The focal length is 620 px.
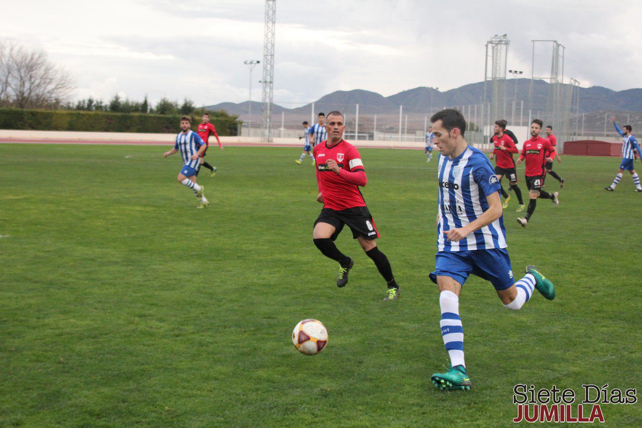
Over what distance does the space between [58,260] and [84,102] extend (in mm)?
58783

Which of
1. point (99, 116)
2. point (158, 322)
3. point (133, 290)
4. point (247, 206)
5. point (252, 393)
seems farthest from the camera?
point (99, 116)

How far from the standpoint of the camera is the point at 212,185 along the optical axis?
18.5 meters

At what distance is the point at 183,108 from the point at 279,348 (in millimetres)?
66825

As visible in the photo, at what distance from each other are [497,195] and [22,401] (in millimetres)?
3456

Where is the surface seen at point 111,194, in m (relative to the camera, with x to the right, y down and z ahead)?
(-5.24, -0.49, 15.46)

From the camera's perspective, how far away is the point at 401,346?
5.02 m

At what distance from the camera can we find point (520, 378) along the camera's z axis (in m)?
4.41

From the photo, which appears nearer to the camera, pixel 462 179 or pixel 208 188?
pixel 462 179

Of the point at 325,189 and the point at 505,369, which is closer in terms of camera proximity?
the point at 505,369

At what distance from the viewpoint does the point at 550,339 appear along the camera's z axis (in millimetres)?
5242

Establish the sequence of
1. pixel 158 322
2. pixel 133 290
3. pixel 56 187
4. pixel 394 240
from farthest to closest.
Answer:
1. pixel 56 187
2. pixel 394 240
3. pixel 133 290
4. pixel 158 322

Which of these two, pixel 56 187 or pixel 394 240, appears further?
pixel 56 187

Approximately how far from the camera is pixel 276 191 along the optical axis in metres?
17.2

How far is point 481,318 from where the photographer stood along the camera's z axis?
5.81m

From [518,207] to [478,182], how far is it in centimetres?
1092

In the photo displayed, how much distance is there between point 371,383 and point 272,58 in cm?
6243

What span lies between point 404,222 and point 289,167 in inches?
610

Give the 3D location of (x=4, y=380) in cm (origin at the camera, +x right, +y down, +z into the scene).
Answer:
(-216, 114, 422)

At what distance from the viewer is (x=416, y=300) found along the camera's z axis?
6461mm

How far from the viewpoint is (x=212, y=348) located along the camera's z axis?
4.93 meters

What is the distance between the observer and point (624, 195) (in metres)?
18.2

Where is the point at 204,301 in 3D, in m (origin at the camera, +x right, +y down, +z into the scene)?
(-1.18, 0.89, 6.29)
